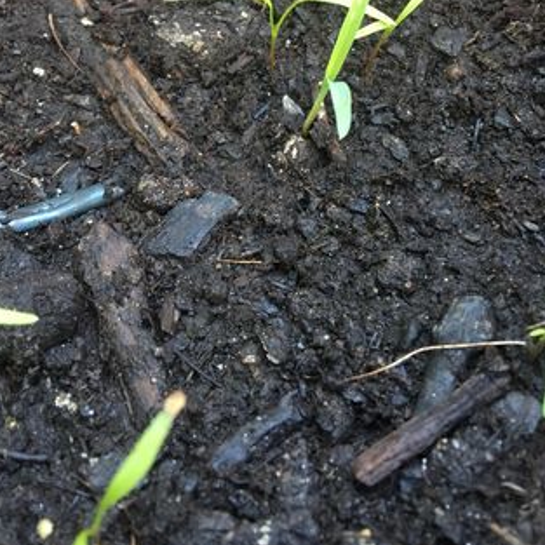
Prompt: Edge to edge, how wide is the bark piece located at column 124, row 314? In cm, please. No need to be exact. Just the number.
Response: 1

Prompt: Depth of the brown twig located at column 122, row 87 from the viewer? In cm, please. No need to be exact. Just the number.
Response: 28

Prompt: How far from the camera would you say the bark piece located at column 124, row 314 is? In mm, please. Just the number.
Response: 243

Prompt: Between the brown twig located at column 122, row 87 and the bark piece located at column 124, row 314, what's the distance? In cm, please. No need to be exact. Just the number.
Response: 5

